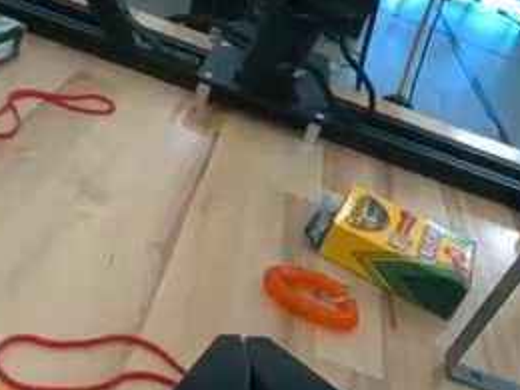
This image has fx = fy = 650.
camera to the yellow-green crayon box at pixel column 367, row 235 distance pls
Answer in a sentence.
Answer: Seen from the camera, the yellow-green crayon box at pixel column 367, row 235 lies at a depth of 42.8 cm.
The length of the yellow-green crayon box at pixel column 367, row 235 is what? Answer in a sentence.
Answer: The longest side of the yellow-green crayon box at pixel column 367, row 235 is approximately 11.3 cm.
